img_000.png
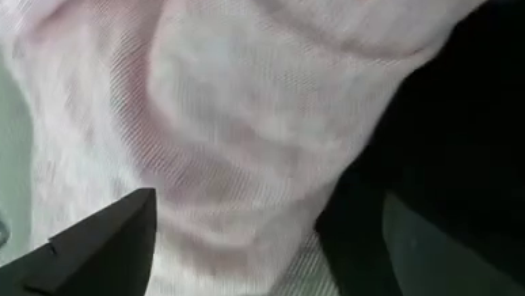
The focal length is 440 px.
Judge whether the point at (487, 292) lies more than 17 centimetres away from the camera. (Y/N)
N
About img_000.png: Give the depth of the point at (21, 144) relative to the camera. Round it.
Approximately 25 centimetres
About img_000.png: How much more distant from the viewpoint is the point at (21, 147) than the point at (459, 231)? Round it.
Approximately 16 centimetres
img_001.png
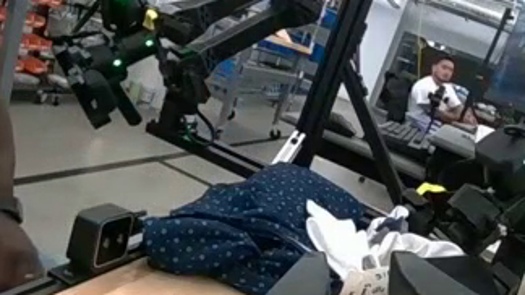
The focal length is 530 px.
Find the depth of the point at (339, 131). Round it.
Approximately 110 centimetres
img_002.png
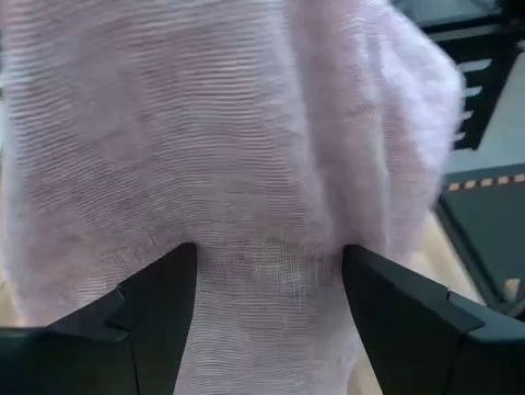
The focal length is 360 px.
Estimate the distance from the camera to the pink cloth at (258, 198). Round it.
Approximately 11 centimetres
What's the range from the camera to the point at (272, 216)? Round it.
Approximately 11 centimetres
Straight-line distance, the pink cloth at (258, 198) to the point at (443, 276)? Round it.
Approximately 23 centimetres
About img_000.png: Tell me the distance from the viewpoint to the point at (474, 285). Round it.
Approximately 8 centimetres
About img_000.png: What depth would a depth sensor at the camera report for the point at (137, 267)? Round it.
Approximately 8 centimetres
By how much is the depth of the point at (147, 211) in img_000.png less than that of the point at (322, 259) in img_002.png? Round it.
2 centimetres
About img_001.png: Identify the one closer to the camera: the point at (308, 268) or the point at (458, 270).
The point at (308, 268)
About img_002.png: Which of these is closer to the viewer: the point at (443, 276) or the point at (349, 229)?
The point at (349, 229)
